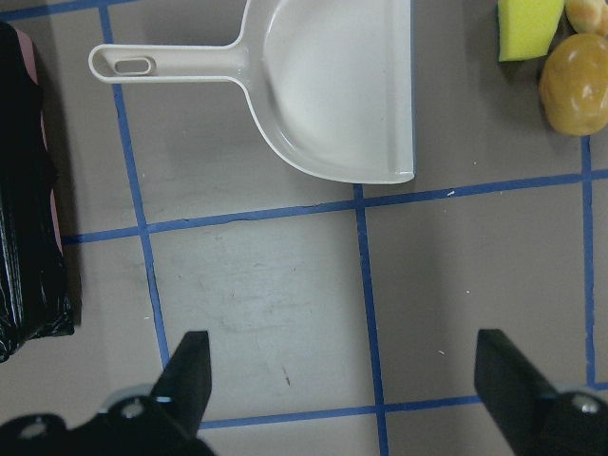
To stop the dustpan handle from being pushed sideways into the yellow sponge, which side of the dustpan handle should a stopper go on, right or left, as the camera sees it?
right

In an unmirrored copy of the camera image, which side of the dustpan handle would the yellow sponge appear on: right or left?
right

